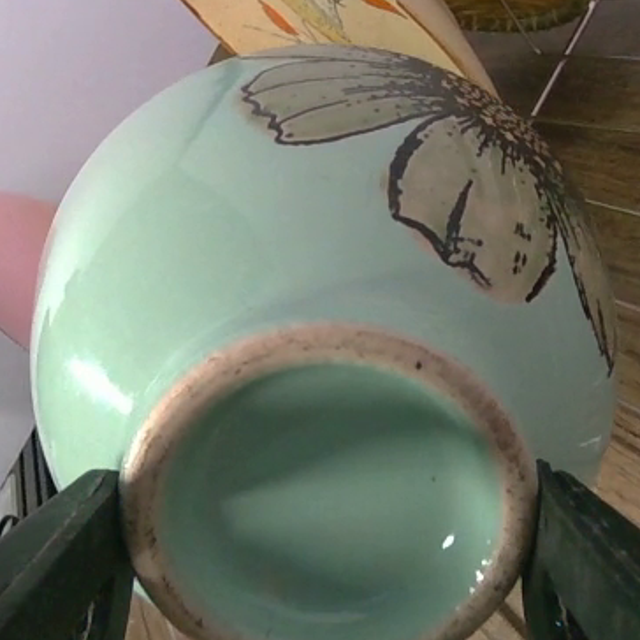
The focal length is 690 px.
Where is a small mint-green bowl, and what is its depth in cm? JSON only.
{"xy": [326, 308], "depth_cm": 8.3}
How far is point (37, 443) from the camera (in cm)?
77.6
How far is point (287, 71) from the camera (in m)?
0.117
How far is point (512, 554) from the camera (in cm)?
8.6
